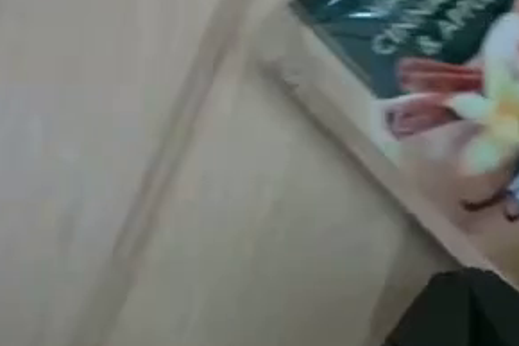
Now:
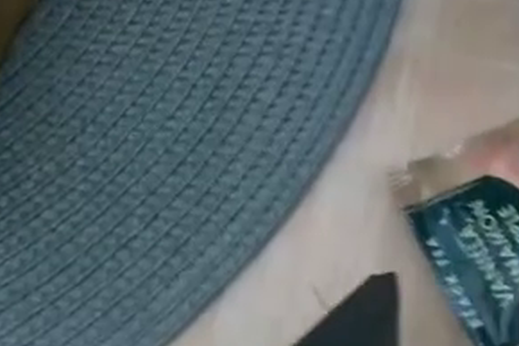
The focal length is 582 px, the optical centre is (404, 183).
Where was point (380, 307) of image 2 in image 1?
on the gripper
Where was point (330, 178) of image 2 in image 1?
out of view
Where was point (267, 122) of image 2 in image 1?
out of view
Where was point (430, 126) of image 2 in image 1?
out of view
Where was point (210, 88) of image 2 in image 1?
out of view
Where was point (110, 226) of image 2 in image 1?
out of view
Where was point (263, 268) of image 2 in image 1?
out of view
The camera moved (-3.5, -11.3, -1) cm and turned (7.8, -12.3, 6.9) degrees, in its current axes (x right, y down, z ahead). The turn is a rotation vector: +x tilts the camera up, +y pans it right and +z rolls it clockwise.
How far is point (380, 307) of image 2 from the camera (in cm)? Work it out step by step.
Match in image 1: it moves with the camera, so can't triangulate
Depth ≈ 8.8 cm
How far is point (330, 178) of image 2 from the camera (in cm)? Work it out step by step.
Match in image 1: out of view, so can't triangulate
Depth ≈ 15.3 cm
